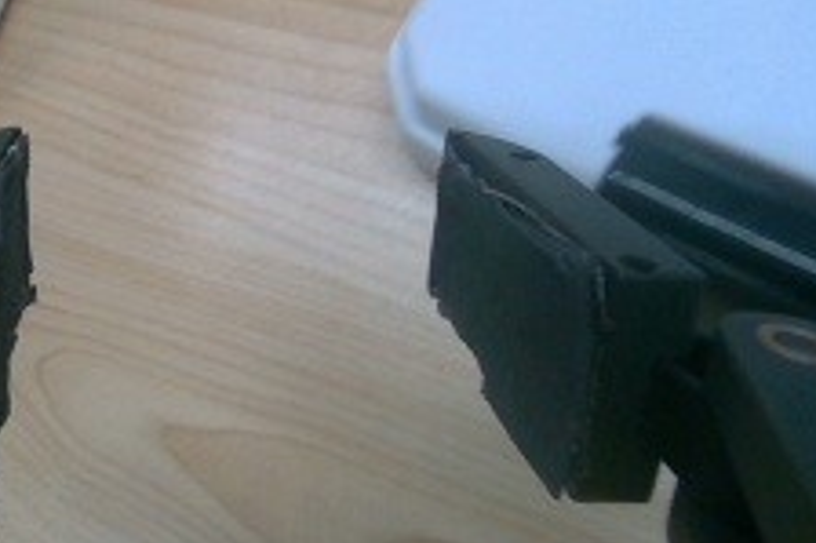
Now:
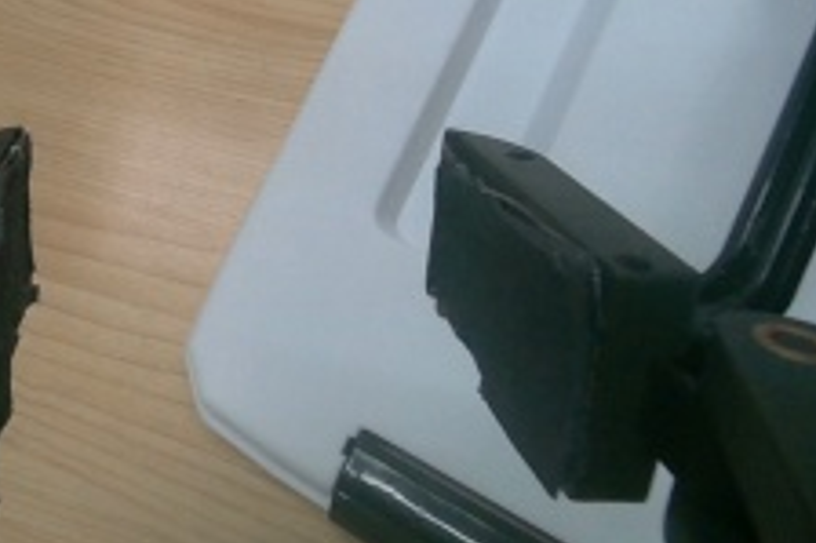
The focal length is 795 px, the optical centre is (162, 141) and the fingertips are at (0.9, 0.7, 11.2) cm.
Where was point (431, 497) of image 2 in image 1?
[736, 185]
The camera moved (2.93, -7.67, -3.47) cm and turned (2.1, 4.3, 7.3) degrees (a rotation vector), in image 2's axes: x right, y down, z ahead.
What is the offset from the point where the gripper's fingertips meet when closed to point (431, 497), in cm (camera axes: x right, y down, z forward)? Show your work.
In image 1: (736, 185)
Lens distortion: small
With the camera's turn undone = (736, 185) rotated by (-2.1, -4.3, -7.3) degrees = (653, 145)
Shift in y = 145 - 497 = -352 px
Pixels from centre = 145 - 141 = 4 px
Depth = (focal length * move down - pixels from centre * move ahead) / shift = (795 * (-7.67) - 4 * (-3.47)) / (-352) = (-6097.65 - (-13.88)) / (-352) = -6083.77 / (-352) = 17.3 cm
Right of the camera = (x - centre x) * depth / focal length = (431 - 162) * 17.3 / 795 = 5.9 cm
Down from the camera = (y - centre y) * depth / focal length = (497 - 141) * 17.3 / 795 = 7.7 cm
Offset = (right, down, depth) - fingertips = (5.9, 7.7, 17.3) - (0.9, 0.7, 11.2) = (5.0, 7.0, 6.1) cm
Between the fingers? no
